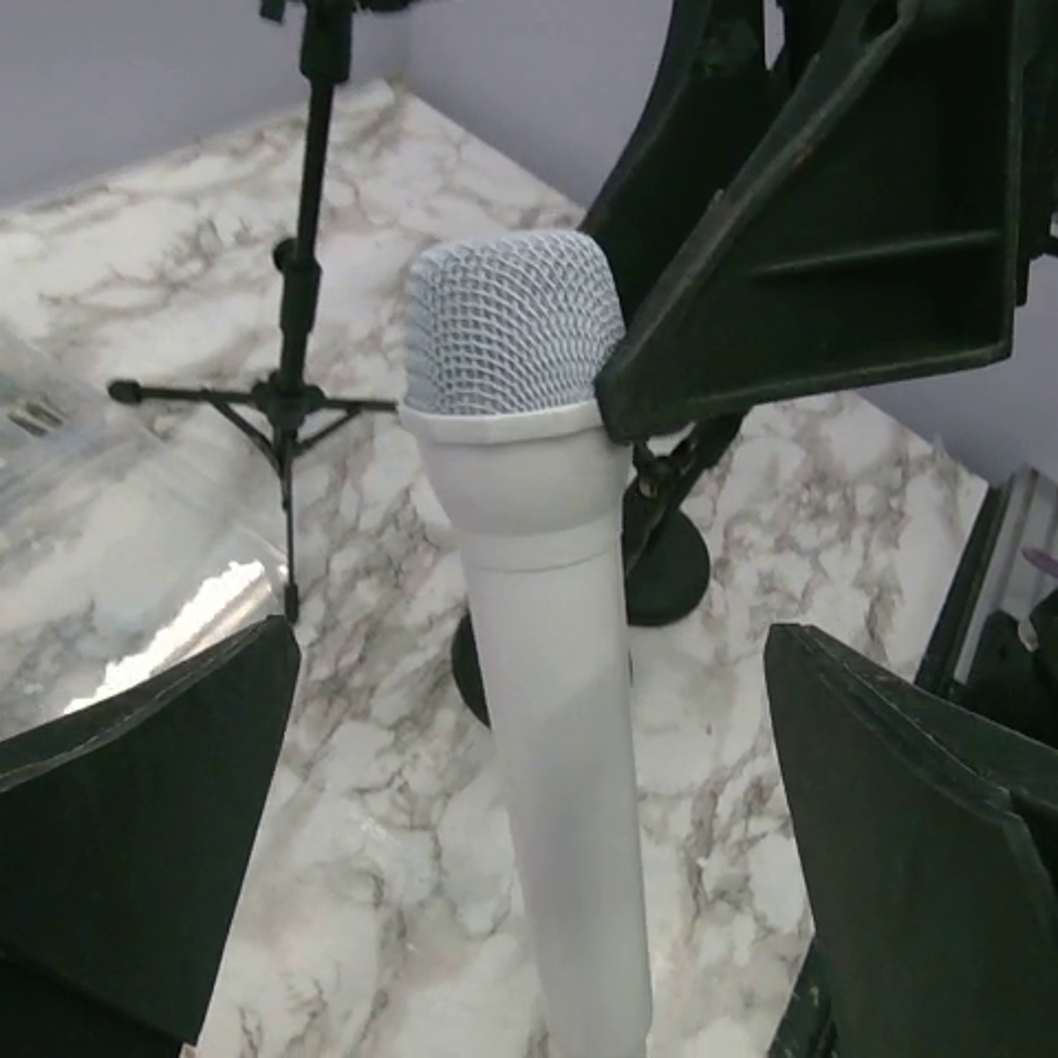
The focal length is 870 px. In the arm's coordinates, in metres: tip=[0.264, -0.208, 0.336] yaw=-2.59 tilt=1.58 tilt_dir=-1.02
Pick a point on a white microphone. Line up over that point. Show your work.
White microphone: pixel (514, 314)
Spot straight below the gripper: (352, 1027)
Offset right in the picture ~ -0.014 m (as if seen from straight overhead; perspective puts the point's pixel right of the landing spot)
Offset up in the picture ~ 0.045 m
Picture right, in the arm's axes = (cos(yaw), sin(yaw)) = (cos(-2.59), sin(-2.59)) = (-0.852, -0.524)
Picture up, in the arm's axes = (-sin(yaw), cos(yaw)) = (0.524, -0.852)
Move = offset right * picture right + offset up * picture up = -0.014 * (-0.852, -0.524) + 0.045 * (0.524, -0.852) = (0.036, -0.031) m
Target = tip + move = (0.264, -0.208) + (0.036, -0.031) = (0.300, -0.239) m
Distance to move = sqrt(0.036**2 + (-0.031)**2) = 0.048 m
Lined up before the move (within 0.02 m)? 0.048 >= 0.02, so no
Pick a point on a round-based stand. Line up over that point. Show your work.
Round-based stand: pixel (666, 585)
Spot straight below the gripper: (352, 1027)
Offset right in the picture ~ 0.161 m
Offset up in the picture ~ 0.266 m
Picture right, in the arm's axes = (cos(yaw), sin(yaw)) = (cos(-2.59), sin(-2.59)) = (-0.852, -0.524)
Picture up, in the arm's axes = (-sin(yaw), cos(yaw)) = (0.524, -0.852)
Move = offset right * picture right + offset up * picture up = 0.161 * (-0.852, -0.524) + 0.266 * (0.524, -0.852) = (0.002, -0.311) m
Target = tip + move = (0.264, -0.208) + (0.002, -0.311) = (0.266, -0.519) m
Distance to move = sqrt(0.002**2 + (-0.311)**2) = 0.311 m
Lined up before the move (within 0.02 m)? 0.311 >= 0.02, so no
